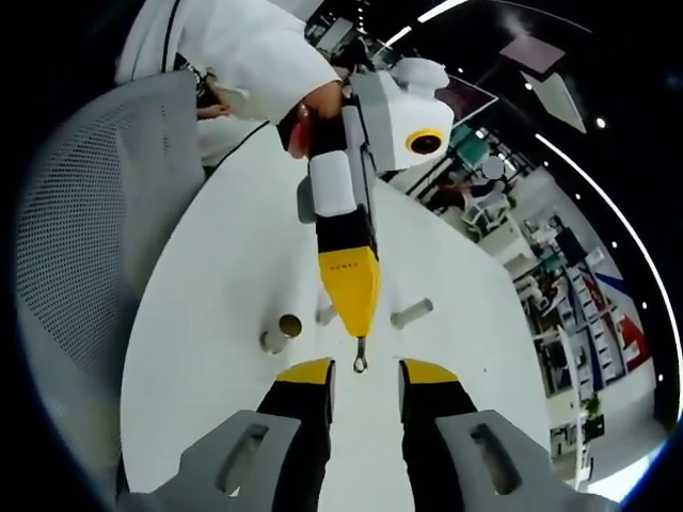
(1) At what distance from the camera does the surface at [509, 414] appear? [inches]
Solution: That's 14.3 inches.
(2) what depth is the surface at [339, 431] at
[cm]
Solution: Estimated at 18.8 centimeters.
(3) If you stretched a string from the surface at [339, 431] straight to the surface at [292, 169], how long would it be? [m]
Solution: roughly 0.416 meters
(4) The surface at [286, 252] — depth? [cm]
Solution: That's 28.2 centimeters.
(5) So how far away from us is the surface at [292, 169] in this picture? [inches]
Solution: Depth: 15.2 inches.
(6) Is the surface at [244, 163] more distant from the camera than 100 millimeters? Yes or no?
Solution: Yes
